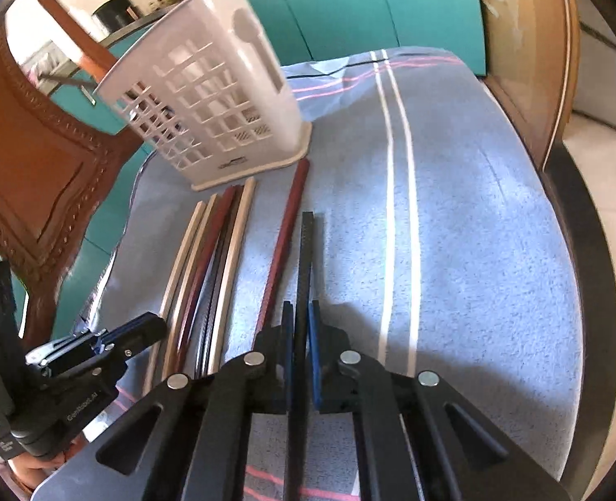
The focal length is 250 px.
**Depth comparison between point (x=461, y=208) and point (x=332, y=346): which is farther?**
Point (x=461, y=208)

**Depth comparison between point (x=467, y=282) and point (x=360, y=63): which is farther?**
Point (x=360, y=63)

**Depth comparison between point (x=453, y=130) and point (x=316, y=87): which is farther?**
Point (x=316, y=87)

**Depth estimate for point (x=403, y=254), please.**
Approximately 11.8 centimeters

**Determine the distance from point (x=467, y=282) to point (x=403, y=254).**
Approximately 3.5 centimeters

